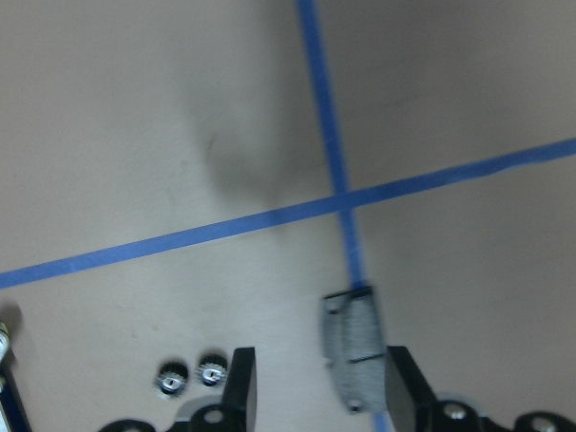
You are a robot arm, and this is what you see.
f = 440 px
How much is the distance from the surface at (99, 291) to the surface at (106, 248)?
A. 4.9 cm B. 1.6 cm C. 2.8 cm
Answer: C
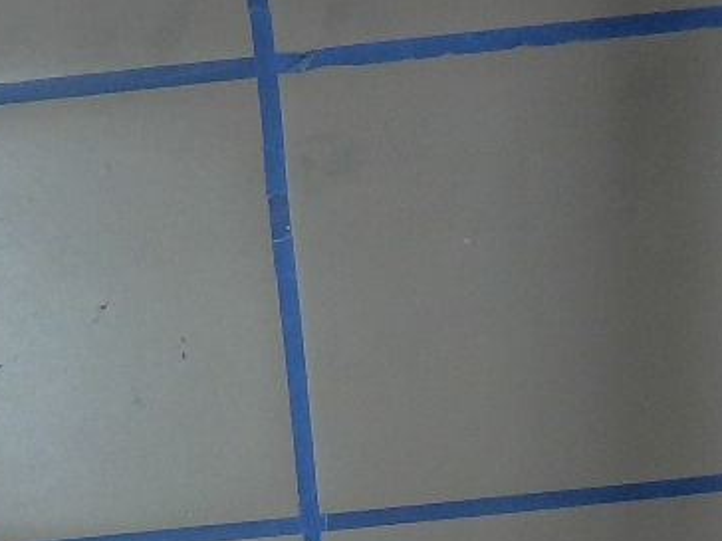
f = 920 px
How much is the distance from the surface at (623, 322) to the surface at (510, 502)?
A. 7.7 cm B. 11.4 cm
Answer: B
